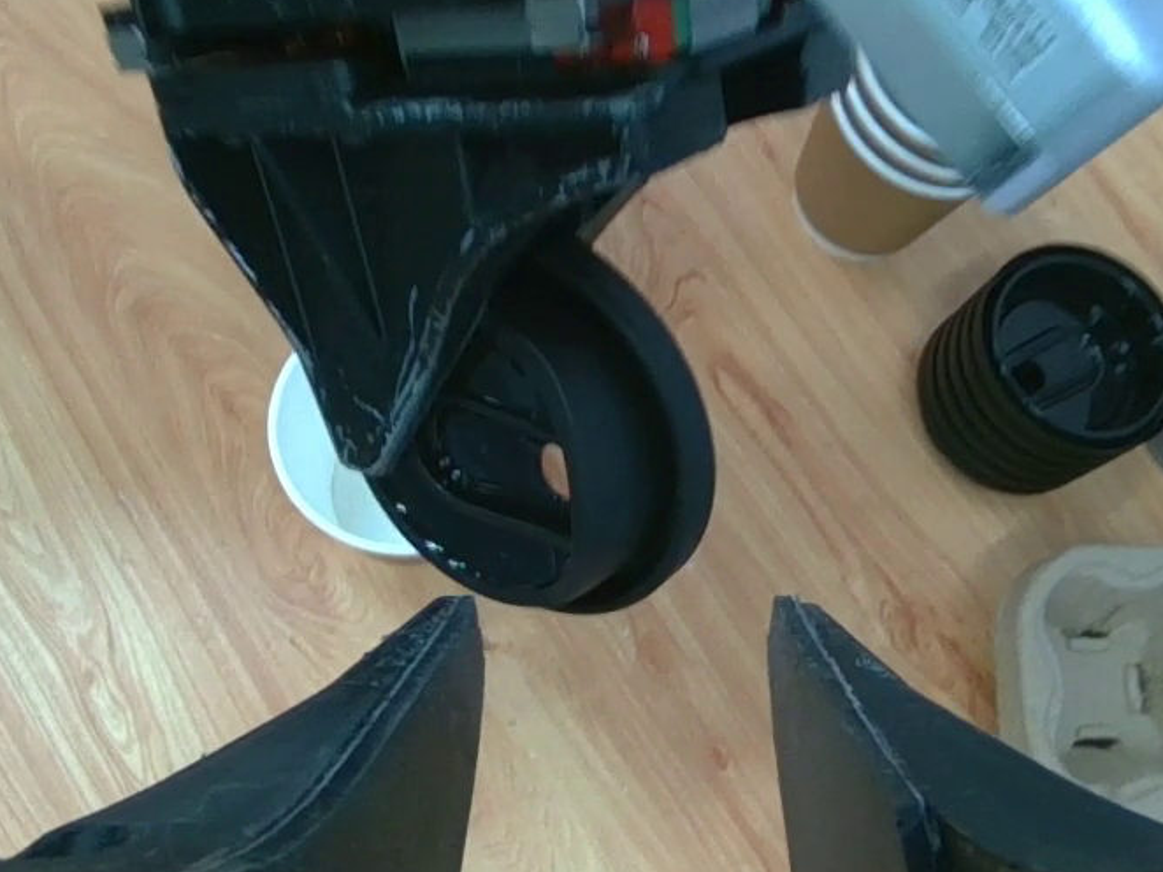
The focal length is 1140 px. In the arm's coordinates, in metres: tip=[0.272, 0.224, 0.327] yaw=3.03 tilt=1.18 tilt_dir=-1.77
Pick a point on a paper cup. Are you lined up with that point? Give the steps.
Paper cup: pixel (334, 510)
Going straight down, the gripper lands at: (469, 756)
Gap right in the image: about -0.058 m
Gap up in the image: about 0.095 m
Image right, in the arm's axes = (cos(yaw), sin(yaw)) = (cos(3.03), sin(3.03)) = (-0.994, 0.111)
Image up, in the arm's axes = (-sin(yaw), cos(yaw)) = (-0.111, -0.994)
Move = gap right * image right + gap up * image up = -0.058 * (-0.994, 0.111) + 0.095 * (-0.111, -0.994) = (0.047, -0.101) m
Target = tip + move = (0.272, 0.224) + (0.047, -0.101) = (0.319, 0.123) m
Length of the move = sqrt(0.047^2 + (-0.101)^2) = 0.111 m
Lined up (within 0.02 m)? 0.111 >= 0.02, so no
